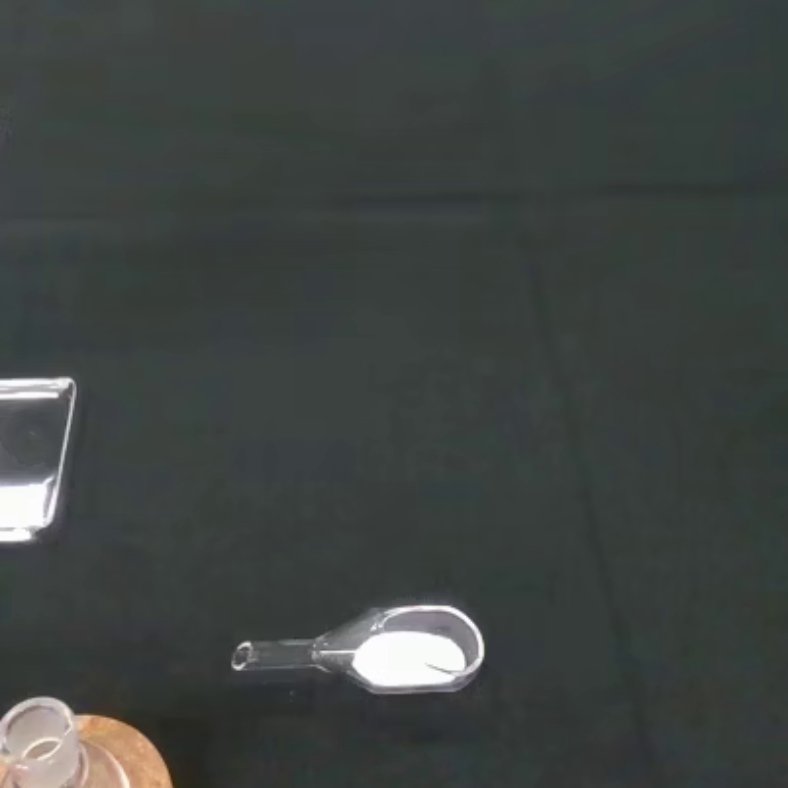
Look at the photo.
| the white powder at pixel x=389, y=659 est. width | 0.9 in |
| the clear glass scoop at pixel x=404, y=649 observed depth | 20.5 in |
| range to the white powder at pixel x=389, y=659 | 20.4 in |
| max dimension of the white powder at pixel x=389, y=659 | 1.9 in |
